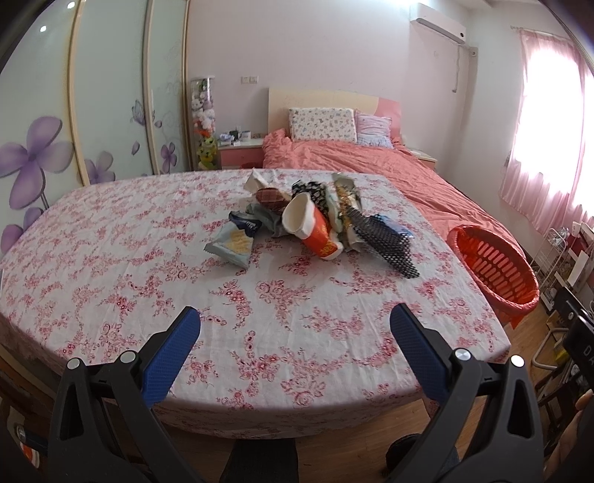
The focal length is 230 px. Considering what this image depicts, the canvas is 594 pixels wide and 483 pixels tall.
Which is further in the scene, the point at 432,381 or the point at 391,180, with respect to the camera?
the point at 391,180

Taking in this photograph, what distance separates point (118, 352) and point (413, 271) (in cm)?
40.9

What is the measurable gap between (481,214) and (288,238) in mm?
1424

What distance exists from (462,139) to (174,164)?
3581mm

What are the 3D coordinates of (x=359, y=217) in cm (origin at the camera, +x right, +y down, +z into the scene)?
(10.1, -3.9, 34.9)

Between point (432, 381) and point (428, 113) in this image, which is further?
point (428, 113)

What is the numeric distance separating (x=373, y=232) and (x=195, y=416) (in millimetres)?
346

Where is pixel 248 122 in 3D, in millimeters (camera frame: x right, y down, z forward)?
(-495, -1267, 2160)

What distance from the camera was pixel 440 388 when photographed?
5.8cm

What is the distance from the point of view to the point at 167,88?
143.3 cm

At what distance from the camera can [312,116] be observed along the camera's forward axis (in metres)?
1.983

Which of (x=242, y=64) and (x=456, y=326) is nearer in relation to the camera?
(x=456, y=326)

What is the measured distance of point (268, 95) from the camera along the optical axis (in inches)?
76.89

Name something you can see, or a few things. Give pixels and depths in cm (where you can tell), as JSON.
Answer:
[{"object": "floral tablecloth", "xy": [148, 260], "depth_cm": 30.0}, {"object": "snack bag", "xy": [233, 240], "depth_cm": 31.2}, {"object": "black mesh sheet", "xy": [384, 240]}]

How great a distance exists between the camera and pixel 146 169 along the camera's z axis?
54.11 inches

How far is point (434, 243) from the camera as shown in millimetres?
378

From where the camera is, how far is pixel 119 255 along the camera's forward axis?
303 millimetres

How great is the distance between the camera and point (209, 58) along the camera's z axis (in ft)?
5.445
